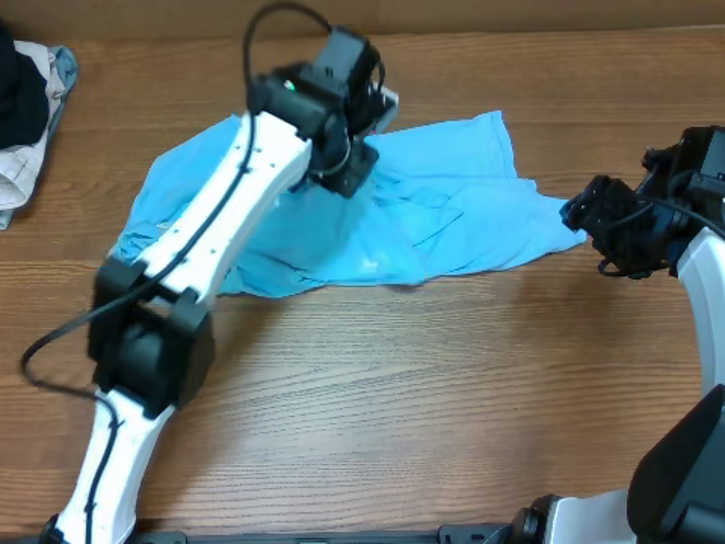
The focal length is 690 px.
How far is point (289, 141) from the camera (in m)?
0.57
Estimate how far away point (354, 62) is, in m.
0.65
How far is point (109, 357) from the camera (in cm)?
56.3
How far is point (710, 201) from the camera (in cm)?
57.6
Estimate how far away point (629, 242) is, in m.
0.71
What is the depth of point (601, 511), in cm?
58.8
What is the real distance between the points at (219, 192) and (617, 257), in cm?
46.5
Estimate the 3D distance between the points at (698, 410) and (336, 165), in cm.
41.3
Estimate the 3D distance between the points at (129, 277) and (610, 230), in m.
0.52
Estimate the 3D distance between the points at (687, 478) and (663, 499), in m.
0.03
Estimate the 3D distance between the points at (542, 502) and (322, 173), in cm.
41.4
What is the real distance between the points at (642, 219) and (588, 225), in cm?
6.0
